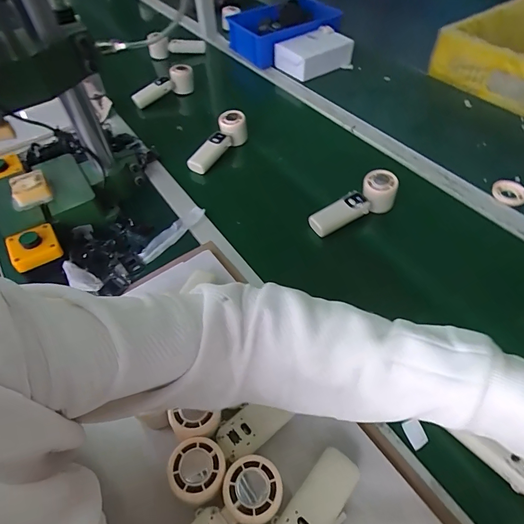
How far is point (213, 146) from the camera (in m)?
0.75
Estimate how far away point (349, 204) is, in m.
0.60
